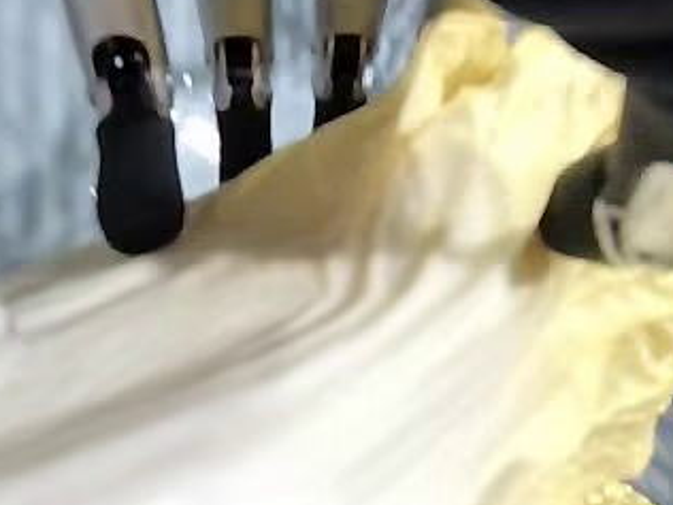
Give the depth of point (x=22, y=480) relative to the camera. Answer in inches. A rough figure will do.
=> Looks like 3 in.
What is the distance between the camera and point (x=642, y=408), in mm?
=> Close to 124 mm.
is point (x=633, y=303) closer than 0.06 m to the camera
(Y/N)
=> N
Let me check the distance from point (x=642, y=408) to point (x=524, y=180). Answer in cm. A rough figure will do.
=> Just about 5 cm.
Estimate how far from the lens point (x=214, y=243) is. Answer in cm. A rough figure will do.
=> Somewhere near 12 cm.
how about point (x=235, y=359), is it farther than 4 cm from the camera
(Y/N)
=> Y
